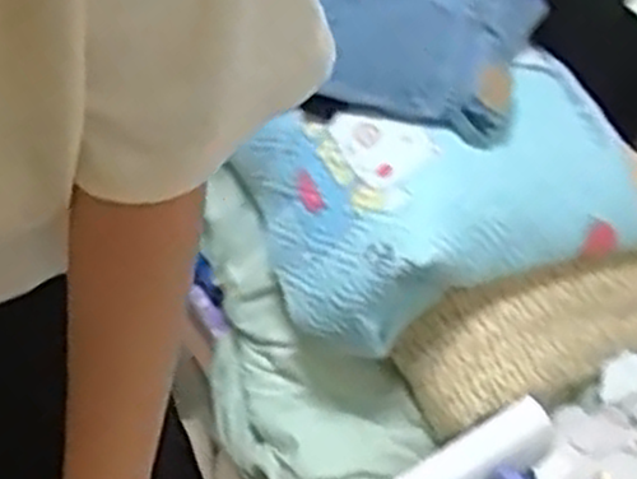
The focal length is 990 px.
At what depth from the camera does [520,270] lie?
3.446 ft

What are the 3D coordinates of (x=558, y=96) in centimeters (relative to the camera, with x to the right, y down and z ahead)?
(28.1, -16.8, 115.1)

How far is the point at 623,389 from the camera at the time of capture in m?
1.090

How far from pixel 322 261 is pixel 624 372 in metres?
0.371

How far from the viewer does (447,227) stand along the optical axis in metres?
0.991

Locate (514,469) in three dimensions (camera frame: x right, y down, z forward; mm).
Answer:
(200, 236, 1006)

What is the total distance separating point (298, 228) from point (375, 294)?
0.128 meters

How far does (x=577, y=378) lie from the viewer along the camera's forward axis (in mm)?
1082

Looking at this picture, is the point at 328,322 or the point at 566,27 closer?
the point at 328,322

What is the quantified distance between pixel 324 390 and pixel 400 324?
17.1 cm

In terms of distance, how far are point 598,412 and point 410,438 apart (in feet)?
0.680

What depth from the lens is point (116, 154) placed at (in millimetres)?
404

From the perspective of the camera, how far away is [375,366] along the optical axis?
1.126 metres

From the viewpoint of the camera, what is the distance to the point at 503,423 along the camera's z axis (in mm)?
1030

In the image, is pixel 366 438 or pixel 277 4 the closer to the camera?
pixel 277 4

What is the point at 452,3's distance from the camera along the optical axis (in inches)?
41.29

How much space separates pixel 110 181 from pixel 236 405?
81.5 centimetres

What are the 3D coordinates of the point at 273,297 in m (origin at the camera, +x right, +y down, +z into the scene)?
(-0.053, 0.068, 1.159)

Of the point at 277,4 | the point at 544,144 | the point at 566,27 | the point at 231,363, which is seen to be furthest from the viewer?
the point at 566,27

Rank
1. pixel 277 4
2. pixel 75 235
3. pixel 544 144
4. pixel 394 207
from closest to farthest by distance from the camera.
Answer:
pixel 277 4 < pixel 75 235 < pixel 394 207 < pixel 544 144

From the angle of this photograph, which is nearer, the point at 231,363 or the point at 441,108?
the point at 441,108

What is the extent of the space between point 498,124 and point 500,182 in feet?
0.248

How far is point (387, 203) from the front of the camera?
964 millimetres
